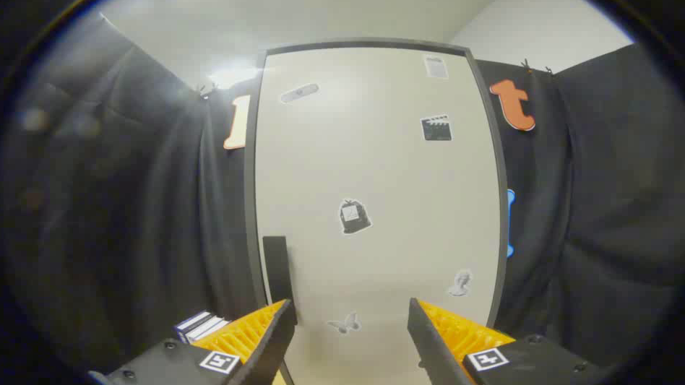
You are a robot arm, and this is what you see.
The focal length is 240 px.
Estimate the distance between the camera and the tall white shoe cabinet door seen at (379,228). Estimated at 30.3 centimetres.
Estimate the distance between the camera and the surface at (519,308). Estimated at 70.1 centimetres.
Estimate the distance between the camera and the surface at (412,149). Estimated at 31.0 centimetres.
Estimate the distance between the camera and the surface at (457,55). Estimated at 32.4 centimetres.
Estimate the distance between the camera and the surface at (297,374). Estimated at 28.0 centimetres.
